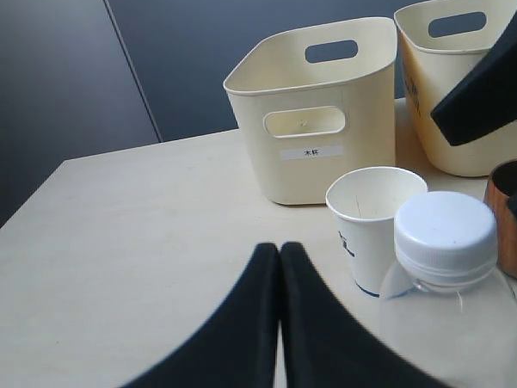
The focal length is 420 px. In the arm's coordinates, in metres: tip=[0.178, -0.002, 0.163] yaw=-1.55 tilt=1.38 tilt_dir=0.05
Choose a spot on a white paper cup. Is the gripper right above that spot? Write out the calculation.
White paper cup: pixel (374, 224)
Spot straight below the gripper: below the picture
Error right in the picture ≈ 0.052 m
Error up in the picture ≈ 0.157 m
Picture right, in the arm's axes = (cos(yaw), sin(yaw)) = (cos(-1.55), sin(-1.55)) = (0.021, -1.000)
Picture up, in the arm's axes = (-sin(yaw), cos(yaw)) = (1.000, 0.021)
Move = error right · picture right + error up · picture up = 0.052 · (0.021, -1.000) + 0.157 · (1.000, 0.021) = (0.158, -0.049) m
Goal = tip + move = (0.178, -0.002) + (0.158, -0.049) = (0.336, -0.051) m
Length of the move = √(0.158² + (-0.049)²) = 0.165 m
Lined up (within 0.02 m)? 0.165 ≥ 0.02, so no
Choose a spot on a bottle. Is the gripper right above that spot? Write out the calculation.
Bottle: pixel (445, 260)
Spot straight below the gripper: below the picture
Error right in the picture ≈ 0.061 m
Error up in the picture ≈ 0.042 m
Picture right, in the arm's axes = (cos(yaw), sin(yaw)) = (cos(-1.55), sin(-1.55)) = (0.021, -1.000)
Picture up, in the arm's axes = (-sin(yaw), cos(yaw)) = (1.000, 0.021)
Move = error right · picture right + error up · picture up = 0.061 · (0.021, -1.000) + 0.042 · (1.000, 0.021) = (0.043, -0.060) m
Goal = tip + move = (0.178, -0.002) + (0.043, -0.060) = (0.221, -0.062) m
Length of the move = √(0.043² + (-0.060)²) = 0.074 m
Lined up (within 0.02 m)? 0.074 ≥ 0.02, so no
